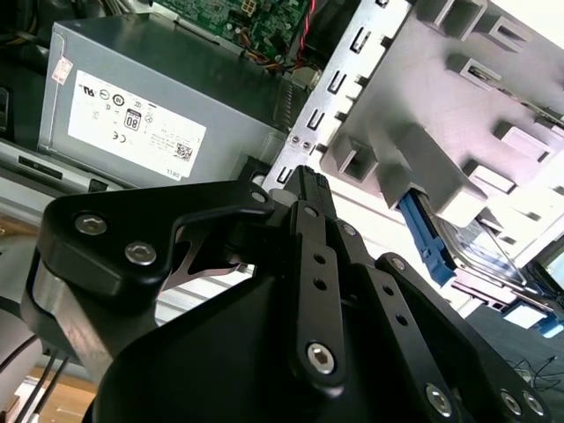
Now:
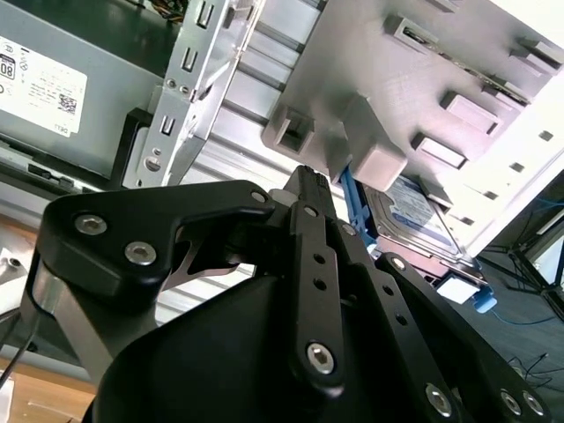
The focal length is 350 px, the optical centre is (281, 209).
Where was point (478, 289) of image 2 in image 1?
[545, 316]
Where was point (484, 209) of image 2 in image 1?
[527, 229]
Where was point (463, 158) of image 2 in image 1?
[513, 183]
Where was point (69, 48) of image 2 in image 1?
[193, 103]
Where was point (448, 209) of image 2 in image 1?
[499, 232]
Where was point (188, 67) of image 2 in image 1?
[312, 126]
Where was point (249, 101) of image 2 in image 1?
hidden
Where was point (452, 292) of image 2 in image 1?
[519, 317]
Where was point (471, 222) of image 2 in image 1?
[513, 241]
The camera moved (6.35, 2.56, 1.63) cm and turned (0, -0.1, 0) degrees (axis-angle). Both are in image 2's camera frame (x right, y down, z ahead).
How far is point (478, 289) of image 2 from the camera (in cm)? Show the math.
Match in image 1: (545, 316)
Lens distortion: small
Corrected for the turn = (545, 316) rotated by (0, 0.1, 0) degrees = (546, 316)
Disparity in x = 546 - 478 = 68 px
Pixels from centre = 546 - 281 = 265 px
Depth = (focal length · move right - pixels from centre · move ahead) / disparity = (350 · 6.35 - 265 · 1.63) / 68 = (2222.5 - 431.95) / 68 = 1790.55 / 68 = 26.3 cm
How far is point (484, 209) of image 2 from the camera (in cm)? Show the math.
Match in image 1: (527, 229)
Lens distortion: small
Corrected for the turn = (527, 229) rotated by (0, 0.1, 0) degrees = (528, 229)
Disparity in x = 528 - 484 = 44 px
Pixels from centre = 528 - 281 = 247 px
Depth = (focal length · move right - pixels from centre · move ahead) / disparity = (350 · 6.35 - 247 · 1.63) / 44 = (2222.5 - 402.61) / 44 = 1819.89 / 44 = 41.4 cm
